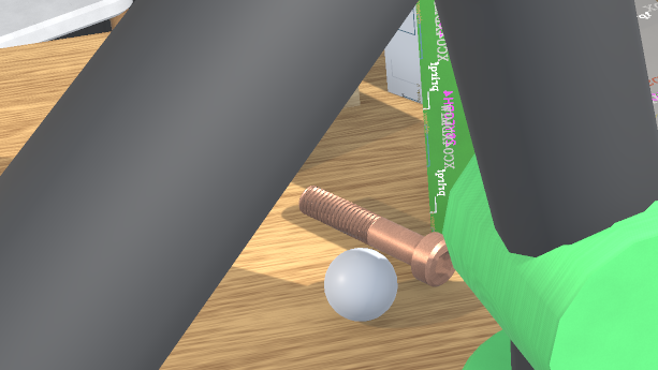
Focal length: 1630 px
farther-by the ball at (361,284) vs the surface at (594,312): 20.3 cm.
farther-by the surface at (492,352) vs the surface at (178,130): 32.8 cm.
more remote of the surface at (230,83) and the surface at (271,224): The surface at (271,224).
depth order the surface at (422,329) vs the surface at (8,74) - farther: The surface at (8,74).
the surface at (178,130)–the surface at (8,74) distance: 74.6 cm.
